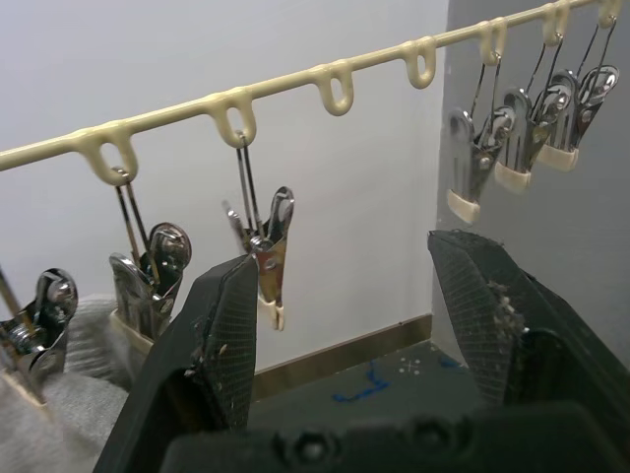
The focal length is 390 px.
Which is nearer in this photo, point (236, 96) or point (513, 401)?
point (513, 401)

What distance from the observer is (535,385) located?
67 mm

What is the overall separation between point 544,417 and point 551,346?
0.58 inches

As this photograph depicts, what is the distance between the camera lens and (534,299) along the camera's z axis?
6.8 centimetres

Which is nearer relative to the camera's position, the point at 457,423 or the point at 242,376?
the point at 457,423

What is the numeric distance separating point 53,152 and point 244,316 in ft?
0.322

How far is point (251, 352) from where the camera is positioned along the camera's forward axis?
88mm

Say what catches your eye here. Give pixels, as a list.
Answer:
- light grey sock (59, 434)

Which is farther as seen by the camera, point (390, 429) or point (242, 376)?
point (242, 376)

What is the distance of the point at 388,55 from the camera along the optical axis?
6.99 inches

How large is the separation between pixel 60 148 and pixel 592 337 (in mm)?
158

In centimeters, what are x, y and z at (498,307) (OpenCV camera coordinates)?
(3.2, 1.3, 6.8)

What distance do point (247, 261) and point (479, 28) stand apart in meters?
0.155

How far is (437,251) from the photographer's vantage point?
0.103 metres

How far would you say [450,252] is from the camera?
0.306ft

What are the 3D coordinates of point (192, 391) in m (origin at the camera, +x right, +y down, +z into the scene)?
(-0.021, 0.026, 0.064)

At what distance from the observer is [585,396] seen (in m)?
0.061

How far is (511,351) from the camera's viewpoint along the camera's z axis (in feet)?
0.215
